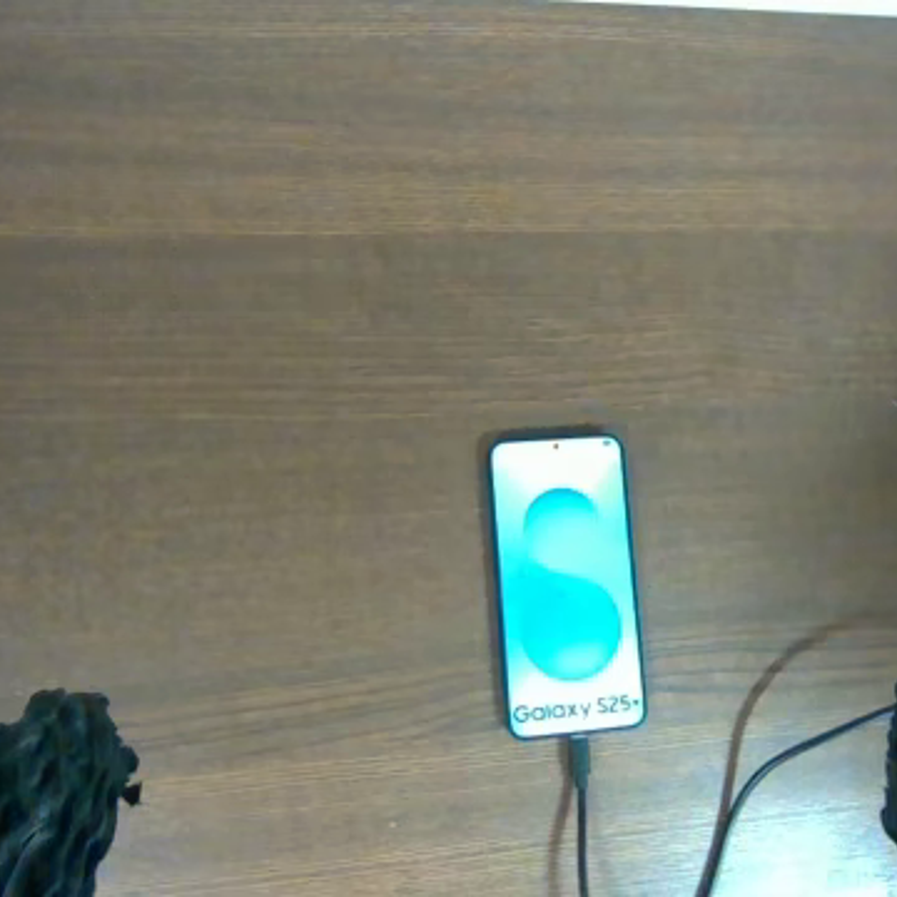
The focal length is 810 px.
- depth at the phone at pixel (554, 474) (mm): 443
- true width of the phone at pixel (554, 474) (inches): 3
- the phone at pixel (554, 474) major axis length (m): 0.16
